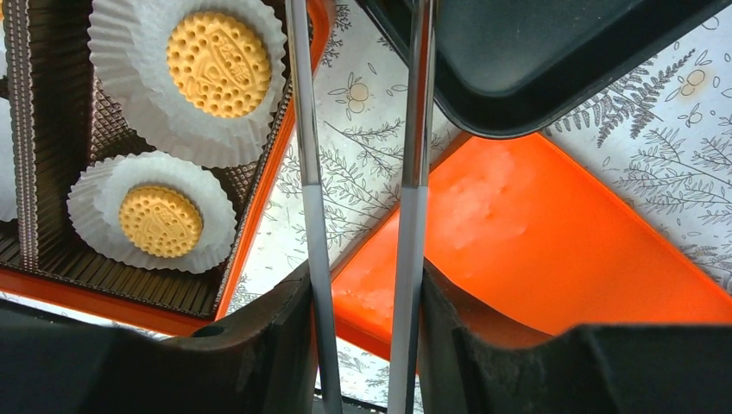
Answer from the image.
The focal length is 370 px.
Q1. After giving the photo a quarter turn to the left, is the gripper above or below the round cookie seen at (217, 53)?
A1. Above

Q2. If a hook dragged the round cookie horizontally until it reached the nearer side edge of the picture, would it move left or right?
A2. Left

